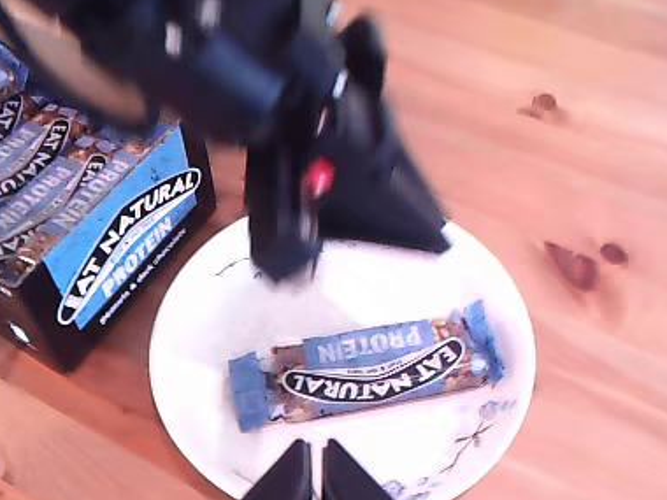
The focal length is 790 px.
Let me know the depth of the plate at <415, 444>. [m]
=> 0.393 m
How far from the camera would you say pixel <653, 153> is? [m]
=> 0.524 m
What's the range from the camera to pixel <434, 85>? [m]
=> 0.566 m
